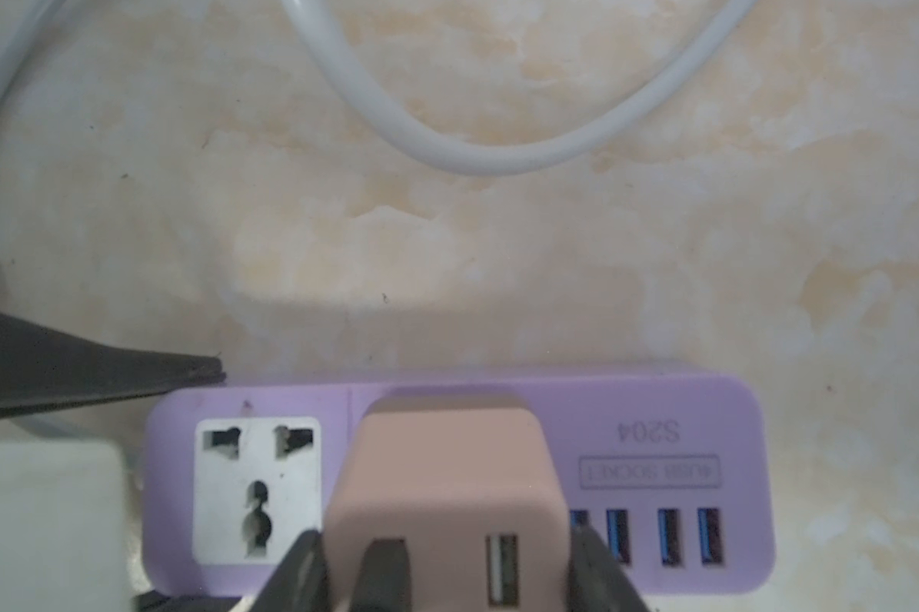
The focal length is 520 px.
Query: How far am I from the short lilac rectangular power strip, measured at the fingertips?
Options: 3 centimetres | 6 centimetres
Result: 6 centimetres
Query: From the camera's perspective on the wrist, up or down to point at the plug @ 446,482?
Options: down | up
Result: up
